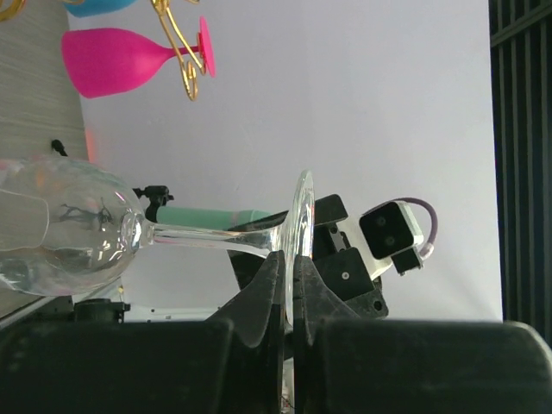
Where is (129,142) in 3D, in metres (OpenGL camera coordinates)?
(-0.333, 0.147, -0.868)

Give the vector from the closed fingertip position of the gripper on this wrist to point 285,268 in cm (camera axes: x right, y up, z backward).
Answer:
(-0.1, -0.1, 3.2)

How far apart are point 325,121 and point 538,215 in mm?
2273

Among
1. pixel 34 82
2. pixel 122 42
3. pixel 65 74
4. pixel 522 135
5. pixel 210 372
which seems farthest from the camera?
pixel 522 135

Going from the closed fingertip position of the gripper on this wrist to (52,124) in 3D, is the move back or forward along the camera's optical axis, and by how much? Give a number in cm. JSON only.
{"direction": "forward", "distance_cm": 56.1}

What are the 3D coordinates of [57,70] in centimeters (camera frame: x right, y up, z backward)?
(-42.8, 26.8, -74.5)

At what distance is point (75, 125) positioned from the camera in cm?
79.0

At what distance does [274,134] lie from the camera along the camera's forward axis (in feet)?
2.805

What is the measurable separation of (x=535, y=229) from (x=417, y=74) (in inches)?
87.09

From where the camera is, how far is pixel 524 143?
2402 millimetres

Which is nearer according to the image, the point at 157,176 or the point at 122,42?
the point at 122,42

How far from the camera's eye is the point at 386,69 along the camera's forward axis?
2.709ft

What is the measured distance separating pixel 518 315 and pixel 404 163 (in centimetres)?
265.7

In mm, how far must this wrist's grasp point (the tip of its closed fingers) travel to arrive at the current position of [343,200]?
732

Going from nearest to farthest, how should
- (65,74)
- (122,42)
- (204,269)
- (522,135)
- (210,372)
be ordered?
(210,372) < (122,42) < (65,74) < (204,269) < (522,135)

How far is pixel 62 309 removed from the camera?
0.651 meters

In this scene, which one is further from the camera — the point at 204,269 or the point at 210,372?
the point at 204,269

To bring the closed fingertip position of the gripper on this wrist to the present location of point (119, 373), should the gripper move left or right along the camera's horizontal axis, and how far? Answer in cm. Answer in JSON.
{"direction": "left", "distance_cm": 1.7}

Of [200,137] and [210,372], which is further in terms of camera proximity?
[200,137]

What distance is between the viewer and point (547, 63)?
2008 mm

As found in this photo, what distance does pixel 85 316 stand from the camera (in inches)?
22.45

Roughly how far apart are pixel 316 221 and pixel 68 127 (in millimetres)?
672

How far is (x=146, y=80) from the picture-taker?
1.610ft

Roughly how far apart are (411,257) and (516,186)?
2.778 metres

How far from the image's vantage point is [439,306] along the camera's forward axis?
2.885 ft

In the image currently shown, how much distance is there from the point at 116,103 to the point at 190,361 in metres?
0.932

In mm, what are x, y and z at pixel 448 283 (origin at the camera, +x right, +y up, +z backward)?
(414, -183, -872)
